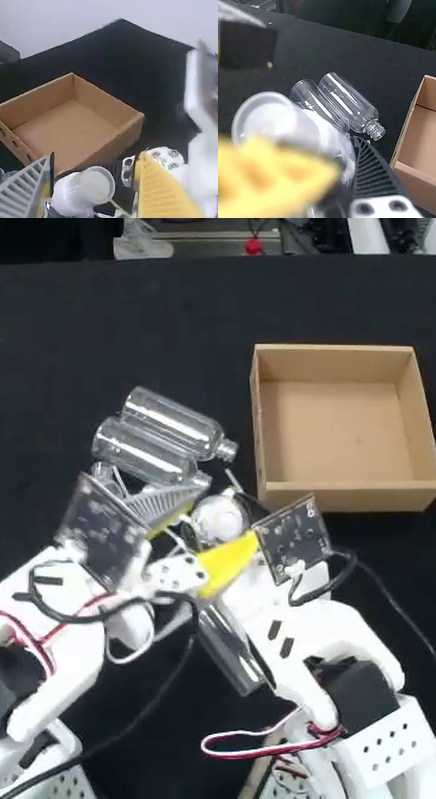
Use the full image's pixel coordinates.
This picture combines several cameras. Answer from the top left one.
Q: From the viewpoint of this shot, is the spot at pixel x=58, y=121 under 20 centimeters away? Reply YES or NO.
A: NO
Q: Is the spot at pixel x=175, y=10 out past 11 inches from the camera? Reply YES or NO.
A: YES
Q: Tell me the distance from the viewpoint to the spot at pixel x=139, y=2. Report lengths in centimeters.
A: 70.3
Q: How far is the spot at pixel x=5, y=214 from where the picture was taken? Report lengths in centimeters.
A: 8.2
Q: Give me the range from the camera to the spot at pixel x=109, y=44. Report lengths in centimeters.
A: 63.8
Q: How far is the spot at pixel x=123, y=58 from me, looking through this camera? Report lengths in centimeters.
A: 59.1
